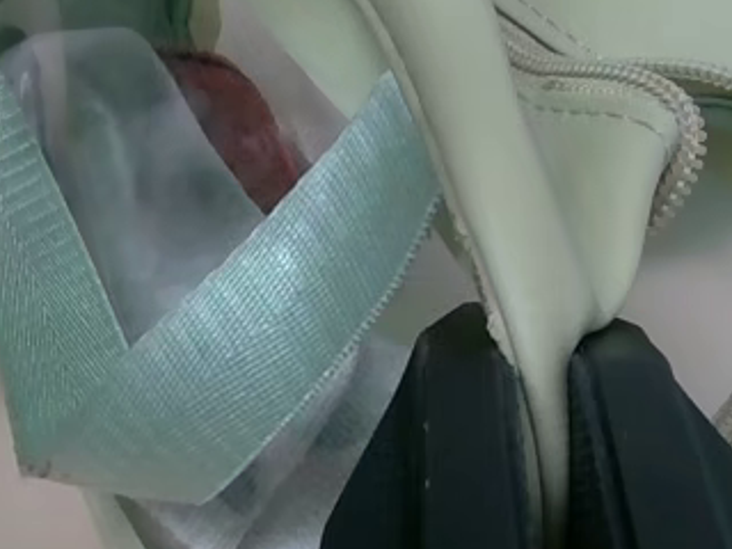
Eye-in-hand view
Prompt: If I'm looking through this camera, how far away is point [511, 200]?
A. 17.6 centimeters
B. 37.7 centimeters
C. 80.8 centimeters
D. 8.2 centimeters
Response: D. 8.2 centimeters

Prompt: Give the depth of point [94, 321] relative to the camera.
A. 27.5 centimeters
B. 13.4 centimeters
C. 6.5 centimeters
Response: B. 13.4 centimeters

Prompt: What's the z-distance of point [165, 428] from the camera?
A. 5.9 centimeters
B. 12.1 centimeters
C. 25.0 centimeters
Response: B. 12.1 centimeters

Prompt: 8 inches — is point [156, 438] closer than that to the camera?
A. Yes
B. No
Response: A. Yes

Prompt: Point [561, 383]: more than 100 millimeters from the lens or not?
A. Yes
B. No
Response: B. No

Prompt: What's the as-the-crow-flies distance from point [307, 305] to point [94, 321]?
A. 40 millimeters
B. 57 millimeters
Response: A. 40 millimeters

